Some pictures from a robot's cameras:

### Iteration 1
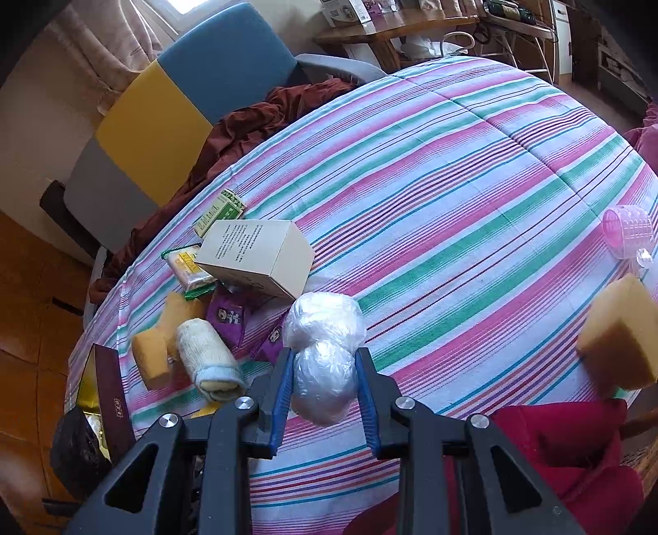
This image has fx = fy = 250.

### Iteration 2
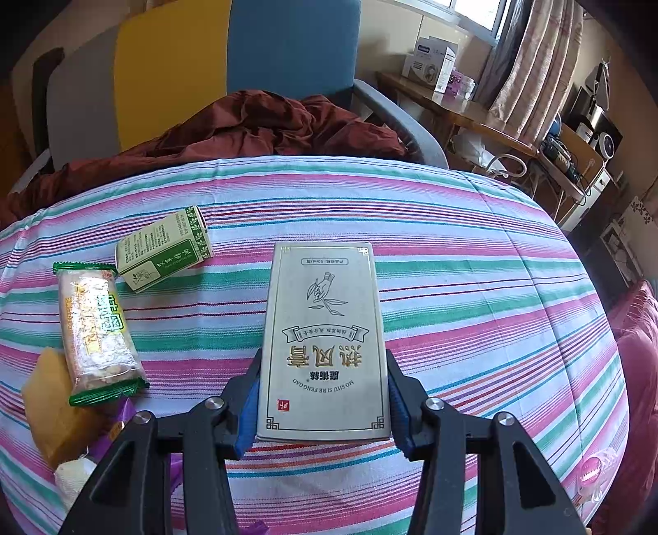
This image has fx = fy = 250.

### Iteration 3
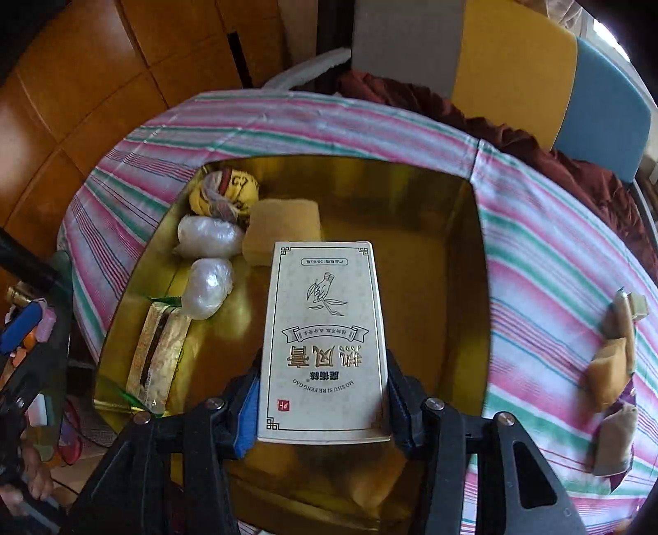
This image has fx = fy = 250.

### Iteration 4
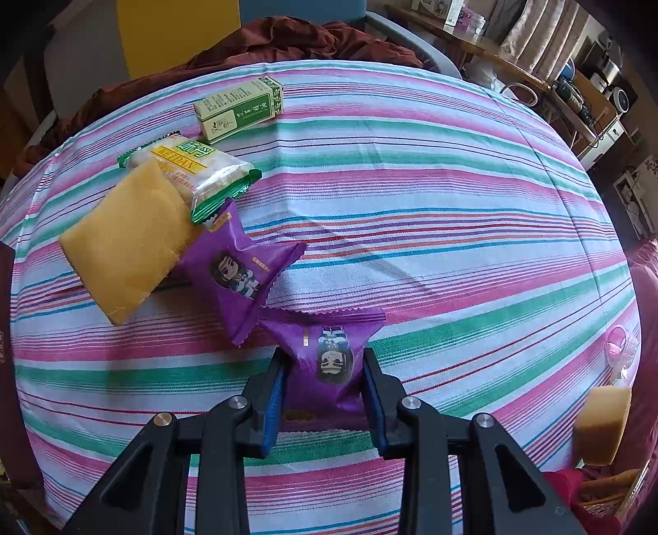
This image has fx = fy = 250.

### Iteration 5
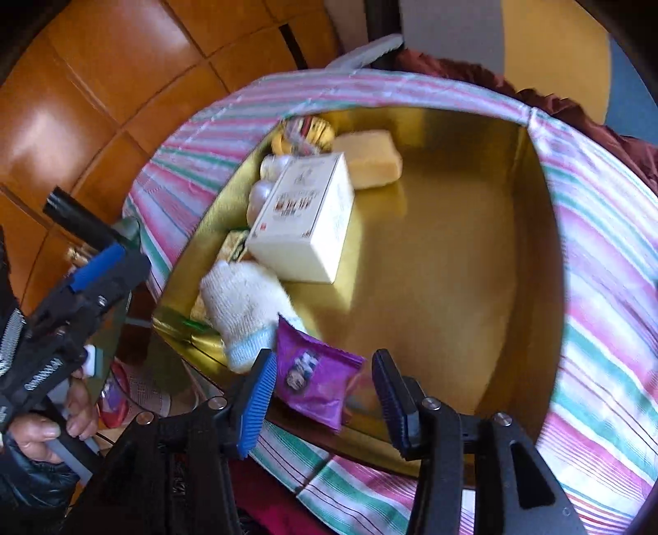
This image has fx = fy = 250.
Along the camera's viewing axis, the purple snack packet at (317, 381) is 0.122 m out.
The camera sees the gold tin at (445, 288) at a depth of 0.160 m.
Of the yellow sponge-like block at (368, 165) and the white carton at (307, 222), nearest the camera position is the white carton.
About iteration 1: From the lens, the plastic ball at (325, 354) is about 0.110 m away.
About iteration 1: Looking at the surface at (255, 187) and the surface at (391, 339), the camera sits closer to the surface at (391, 339).
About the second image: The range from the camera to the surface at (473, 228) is 0.238 m.
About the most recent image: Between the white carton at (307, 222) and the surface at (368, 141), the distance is 0.115 m.
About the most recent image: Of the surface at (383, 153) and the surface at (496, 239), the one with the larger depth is the surface at (383, 153).
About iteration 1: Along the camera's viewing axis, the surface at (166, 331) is 0.238 m out.
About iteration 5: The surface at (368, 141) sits 0.197 m from the camera.
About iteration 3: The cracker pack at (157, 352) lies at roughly 0.170 m from the camera.
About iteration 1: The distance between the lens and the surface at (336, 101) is 0.339 m.
